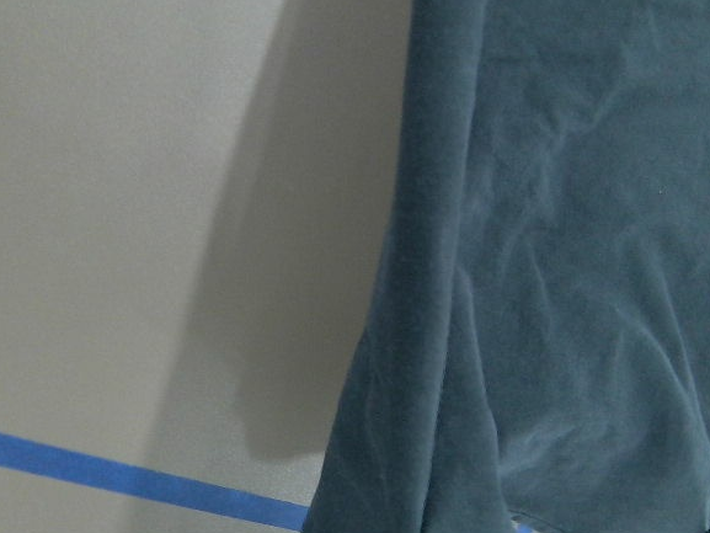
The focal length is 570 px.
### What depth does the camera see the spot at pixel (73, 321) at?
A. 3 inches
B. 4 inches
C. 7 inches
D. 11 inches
C. 7 inches

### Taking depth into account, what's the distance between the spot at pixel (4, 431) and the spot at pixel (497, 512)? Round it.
6 inches

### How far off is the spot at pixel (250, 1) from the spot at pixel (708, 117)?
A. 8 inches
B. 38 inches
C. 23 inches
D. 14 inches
A. 8 inches

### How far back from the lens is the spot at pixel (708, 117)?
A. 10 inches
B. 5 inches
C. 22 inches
A. 10 inches

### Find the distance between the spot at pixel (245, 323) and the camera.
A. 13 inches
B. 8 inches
B. 8 inches

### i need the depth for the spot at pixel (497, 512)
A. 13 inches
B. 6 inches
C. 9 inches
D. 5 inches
B. 6 inches

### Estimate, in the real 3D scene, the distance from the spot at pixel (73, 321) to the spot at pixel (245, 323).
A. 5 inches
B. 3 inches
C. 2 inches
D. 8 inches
C. 2 inches

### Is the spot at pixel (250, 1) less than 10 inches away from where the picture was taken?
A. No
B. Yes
B. Yes

